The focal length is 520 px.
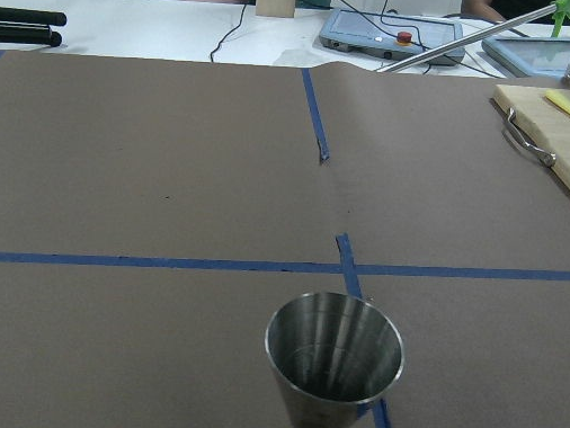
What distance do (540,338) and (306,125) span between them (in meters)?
0.32

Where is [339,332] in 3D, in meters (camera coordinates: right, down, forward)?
(0.021, 0.046, 0.207)

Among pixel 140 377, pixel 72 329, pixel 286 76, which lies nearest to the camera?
pixel 140 377

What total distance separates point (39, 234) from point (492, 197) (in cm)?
38.8

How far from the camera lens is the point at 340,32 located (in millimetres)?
1100

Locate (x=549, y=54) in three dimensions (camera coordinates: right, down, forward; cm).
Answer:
(54.6, -33.0, 109.1)

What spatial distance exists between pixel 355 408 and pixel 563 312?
26.8 cm

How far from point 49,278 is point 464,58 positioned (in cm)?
101.4

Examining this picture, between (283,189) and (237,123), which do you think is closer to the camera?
(283,189)

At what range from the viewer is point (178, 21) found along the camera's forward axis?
3.820 feet

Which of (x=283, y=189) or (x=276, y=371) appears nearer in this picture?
(x=276, y=371)

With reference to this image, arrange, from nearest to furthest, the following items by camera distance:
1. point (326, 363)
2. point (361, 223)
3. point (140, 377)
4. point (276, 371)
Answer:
1. point (276, 371)
2. point (326, 363)
3. point (140, 377)
4. point (361, 223)

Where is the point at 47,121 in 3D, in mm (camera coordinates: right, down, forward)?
(-246, -97, 533)

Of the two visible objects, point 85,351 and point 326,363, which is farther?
point 85,351

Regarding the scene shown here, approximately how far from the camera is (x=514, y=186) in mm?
504

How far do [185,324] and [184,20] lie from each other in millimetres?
998

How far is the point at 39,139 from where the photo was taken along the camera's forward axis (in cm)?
50.3

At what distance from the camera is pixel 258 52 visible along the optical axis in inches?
41.11

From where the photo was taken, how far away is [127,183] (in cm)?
45.5

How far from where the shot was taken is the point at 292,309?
200 mm

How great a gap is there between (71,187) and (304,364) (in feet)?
1.01

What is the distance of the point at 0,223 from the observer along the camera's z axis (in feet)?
1.30

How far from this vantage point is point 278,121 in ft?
1.89
